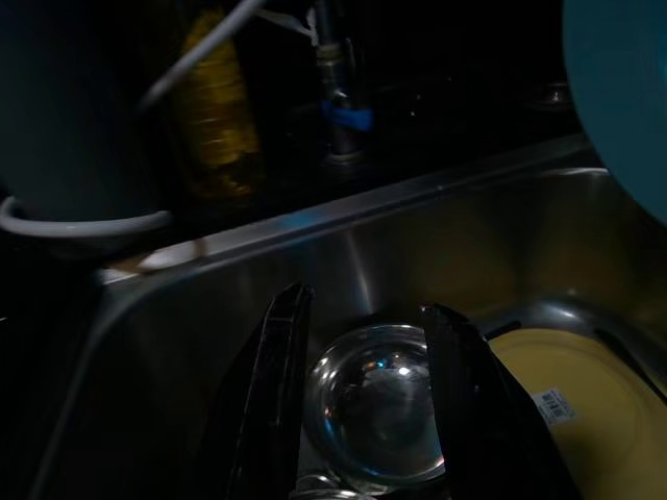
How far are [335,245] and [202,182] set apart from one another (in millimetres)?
144

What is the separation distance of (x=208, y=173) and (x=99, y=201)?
0.11 m

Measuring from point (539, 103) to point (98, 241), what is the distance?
18.35 inches

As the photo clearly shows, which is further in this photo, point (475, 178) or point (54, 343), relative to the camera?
point (475, 178)

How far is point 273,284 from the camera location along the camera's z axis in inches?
15.30

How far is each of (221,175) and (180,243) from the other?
0.08 metres

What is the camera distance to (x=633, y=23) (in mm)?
207

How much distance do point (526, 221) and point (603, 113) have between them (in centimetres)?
21.9

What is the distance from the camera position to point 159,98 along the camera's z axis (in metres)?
0.37

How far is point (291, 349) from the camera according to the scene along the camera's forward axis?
8.2 cm

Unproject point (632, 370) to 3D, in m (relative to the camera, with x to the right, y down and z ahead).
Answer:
(0.288, 0.122, 0.411)

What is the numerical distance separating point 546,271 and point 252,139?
0.34 m

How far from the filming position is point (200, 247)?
1.209 ft

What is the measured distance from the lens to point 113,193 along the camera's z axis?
0.33m

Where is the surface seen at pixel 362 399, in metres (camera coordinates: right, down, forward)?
(0.024, 0.146, 0.401)

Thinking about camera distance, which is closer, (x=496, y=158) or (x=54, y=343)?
(x=54, y=343)

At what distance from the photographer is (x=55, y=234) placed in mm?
312

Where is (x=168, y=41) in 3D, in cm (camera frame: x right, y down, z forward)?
(-14.1, -17.1, 35.6)

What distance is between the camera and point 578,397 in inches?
15.60

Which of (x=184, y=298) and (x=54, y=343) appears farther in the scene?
(x=184, y=298)

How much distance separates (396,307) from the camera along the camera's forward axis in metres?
0.44
